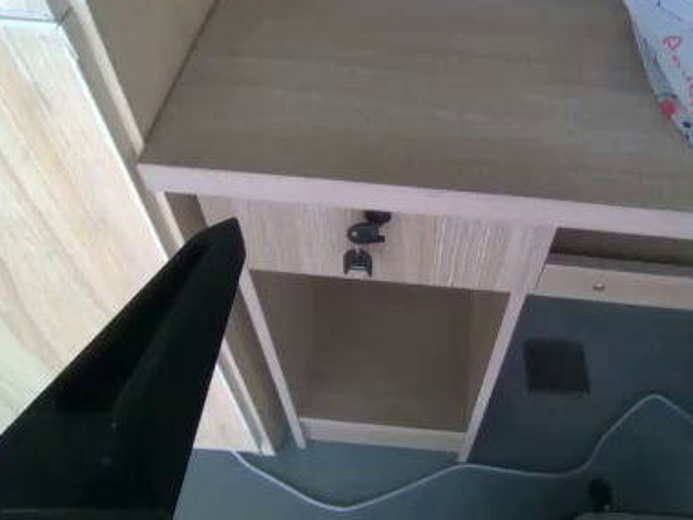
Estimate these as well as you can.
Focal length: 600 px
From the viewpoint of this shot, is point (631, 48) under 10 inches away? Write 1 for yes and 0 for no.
0
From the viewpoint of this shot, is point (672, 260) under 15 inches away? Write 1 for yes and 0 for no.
0
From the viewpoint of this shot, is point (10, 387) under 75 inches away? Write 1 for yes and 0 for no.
1
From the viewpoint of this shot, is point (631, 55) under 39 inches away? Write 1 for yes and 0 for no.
1
